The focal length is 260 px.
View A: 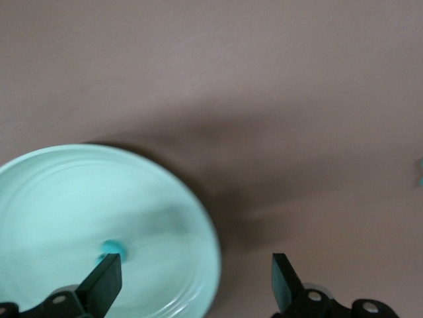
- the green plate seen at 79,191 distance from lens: 8.0 in
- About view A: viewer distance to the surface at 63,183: 7.9 in
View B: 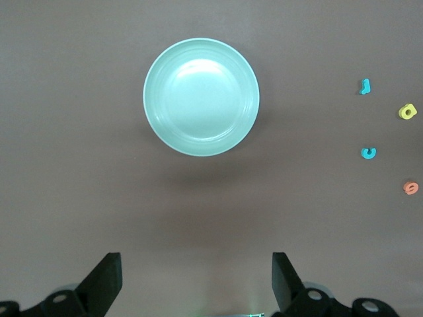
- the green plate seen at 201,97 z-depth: 17.7 in
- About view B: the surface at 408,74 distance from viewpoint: 17.8 in
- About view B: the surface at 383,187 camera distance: 20.5 in
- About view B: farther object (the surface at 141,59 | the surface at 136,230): the surface at 136,230
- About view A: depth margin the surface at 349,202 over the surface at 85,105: 1.3 in
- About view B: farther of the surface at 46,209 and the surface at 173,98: the surface at 46,209
